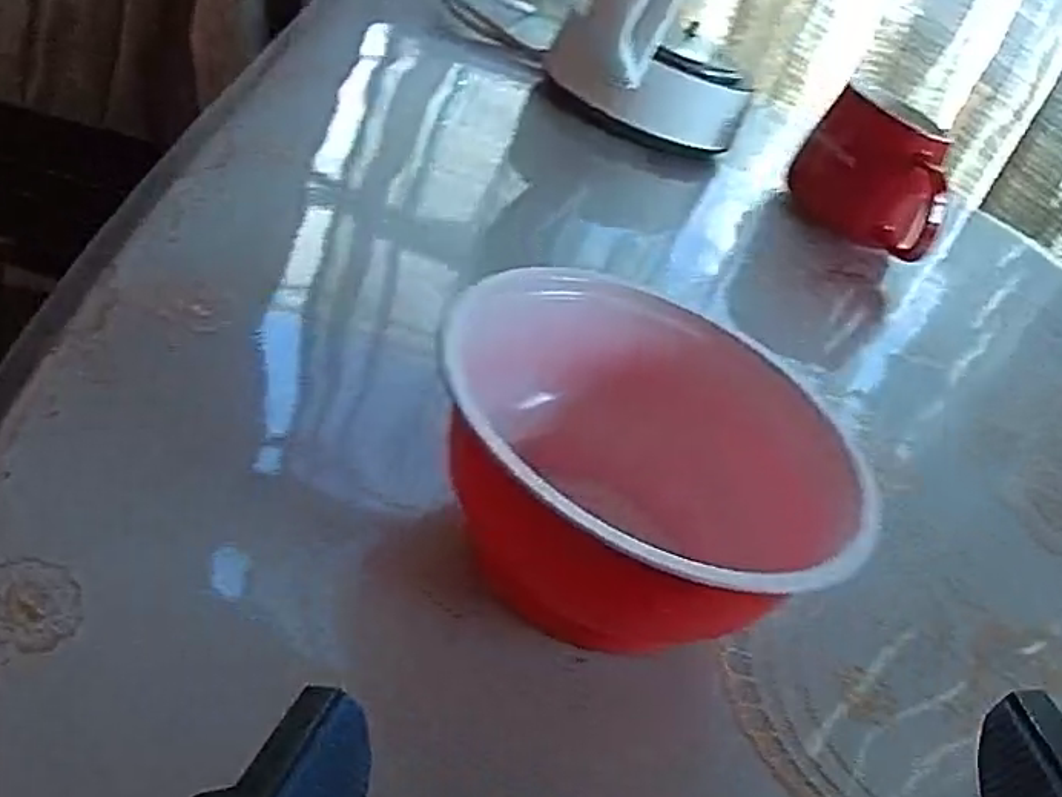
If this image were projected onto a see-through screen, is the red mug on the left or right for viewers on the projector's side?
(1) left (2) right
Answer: 2
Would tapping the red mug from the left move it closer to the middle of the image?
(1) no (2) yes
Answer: 1
